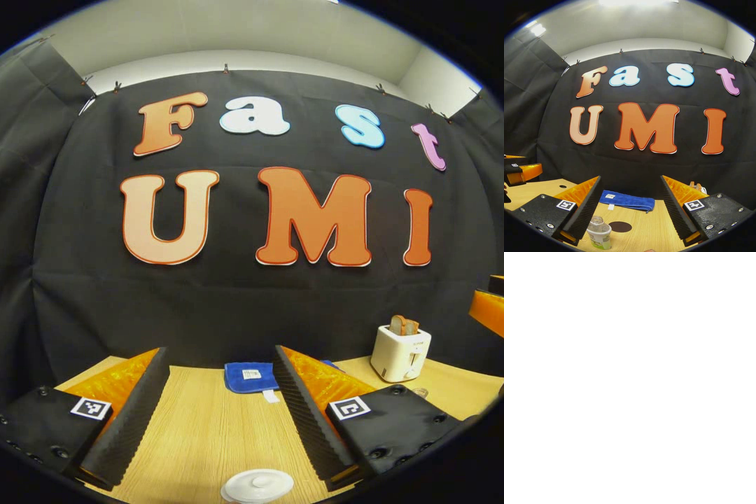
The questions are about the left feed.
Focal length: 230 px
> Going by depth from the camera, is the spot at (33, 295) the nearer one relative to the spot at (151, 106)? Write 1 for yes and 0 for no.
1
> How far does the folded blue cloth near (250, 377) lie from the point of view of this shot?
544 mm
> which is nearer, the spot at (120, 389) or the white toaster near (399, 352)
the spot at (120, 389)
> depth of the spot at (136, 109)
631 mm
> Which has the larger distance to the camera, the spot at (141, 334) or the spot at (127, 393)?
the spot at (141, 334)
> Quick sanity check: the spot at (394, 149) more than 1400 mm out from the camera? Write 1 for yes and 0 for no.
0
